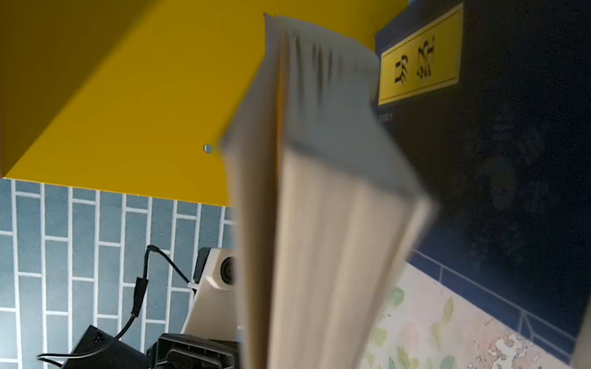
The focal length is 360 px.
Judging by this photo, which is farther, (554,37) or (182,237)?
(182,237)

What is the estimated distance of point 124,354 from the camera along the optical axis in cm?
26.7

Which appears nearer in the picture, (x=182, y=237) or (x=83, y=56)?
(x=83, y=56)

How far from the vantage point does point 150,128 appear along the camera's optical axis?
247 millimetres

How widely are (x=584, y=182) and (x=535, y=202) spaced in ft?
0.05

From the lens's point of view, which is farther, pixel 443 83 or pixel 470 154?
pixel 443 83

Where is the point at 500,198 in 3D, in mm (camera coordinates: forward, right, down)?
(130, 72, 6)

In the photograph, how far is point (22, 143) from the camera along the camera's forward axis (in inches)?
9.11

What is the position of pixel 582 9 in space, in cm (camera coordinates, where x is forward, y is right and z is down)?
(11.4, 8.0, -4.4)

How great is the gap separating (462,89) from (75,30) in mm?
222

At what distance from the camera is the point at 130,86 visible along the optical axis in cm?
24.3

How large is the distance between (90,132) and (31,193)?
429 millimetres

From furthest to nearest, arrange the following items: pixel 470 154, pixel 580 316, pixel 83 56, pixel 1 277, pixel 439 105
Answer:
pixel 1 277 > pixel 83 56 > pixel 439 105 > pixel 470 154 > pixel 580 316

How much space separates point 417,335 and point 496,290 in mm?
349

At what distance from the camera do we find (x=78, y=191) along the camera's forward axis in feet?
1.88

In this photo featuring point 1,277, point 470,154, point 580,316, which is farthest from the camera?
point 1,277

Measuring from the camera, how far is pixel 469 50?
0.16 meters

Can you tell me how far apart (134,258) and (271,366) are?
611 mm

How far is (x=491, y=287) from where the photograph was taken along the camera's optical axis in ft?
0.42

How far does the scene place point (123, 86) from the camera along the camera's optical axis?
0.794 ft

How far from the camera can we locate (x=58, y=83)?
0.767 ft

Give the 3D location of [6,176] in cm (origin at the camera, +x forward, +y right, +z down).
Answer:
(23.1, -18.7, -0.4)

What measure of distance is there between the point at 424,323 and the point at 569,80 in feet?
1.21
